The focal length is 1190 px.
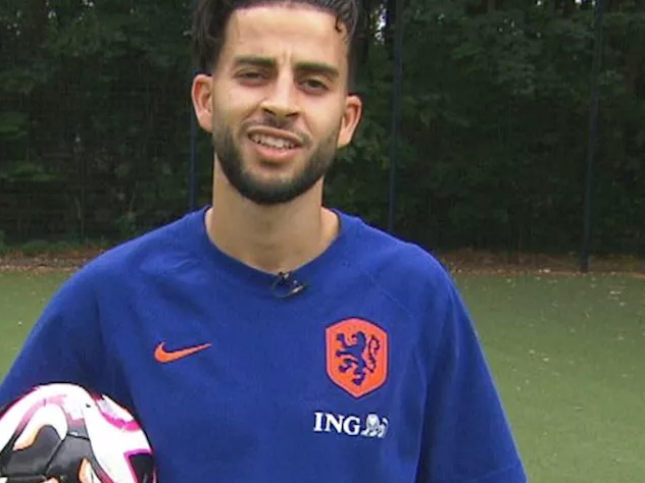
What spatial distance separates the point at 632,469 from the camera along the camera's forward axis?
5.62 metres

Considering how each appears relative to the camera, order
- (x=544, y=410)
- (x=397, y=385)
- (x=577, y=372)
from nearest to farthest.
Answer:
(x=397, y=385)
(x=544, y=410)
(x=577, y=372)

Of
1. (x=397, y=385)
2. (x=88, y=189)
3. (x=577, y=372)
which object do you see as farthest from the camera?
(x=88, y=189)

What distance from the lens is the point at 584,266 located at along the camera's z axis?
15276 millimetres

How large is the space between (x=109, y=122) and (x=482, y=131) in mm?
5106

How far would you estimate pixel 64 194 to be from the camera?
600 inches

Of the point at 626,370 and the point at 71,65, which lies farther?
the point at 71,65

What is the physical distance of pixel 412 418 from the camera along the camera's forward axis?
1.54m

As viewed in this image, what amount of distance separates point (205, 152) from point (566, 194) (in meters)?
5.06

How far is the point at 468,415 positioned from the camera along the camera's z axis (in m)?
1.60

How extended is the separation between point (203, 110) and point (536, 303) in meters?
10.6

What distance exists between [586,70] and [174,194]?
18.8ft

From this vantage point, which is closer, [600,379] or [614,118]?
[600,379]

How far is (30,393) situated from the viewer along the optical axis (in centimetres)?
151

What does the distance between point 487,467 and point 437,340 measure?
7.7 inches

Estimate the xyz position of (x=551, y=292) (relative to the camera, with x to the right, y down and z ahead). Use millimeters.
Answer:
(2436, 553, 12858)

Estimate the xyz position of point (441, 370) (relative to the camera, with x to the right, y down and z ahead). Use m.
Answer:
(0.16, 0.17, 1.57)

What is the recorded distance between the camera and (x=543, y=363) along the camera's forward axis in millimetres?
8414

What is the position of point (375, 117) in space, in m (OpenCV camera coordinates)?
(0.70, -1.67, 16.23)

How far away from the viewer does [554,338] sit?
954 centimetres

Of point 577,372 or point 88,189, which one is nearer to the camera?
point 577,372

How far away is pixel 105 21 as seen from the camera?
1560 cm

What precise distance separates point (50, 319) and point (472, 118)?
15.3 m
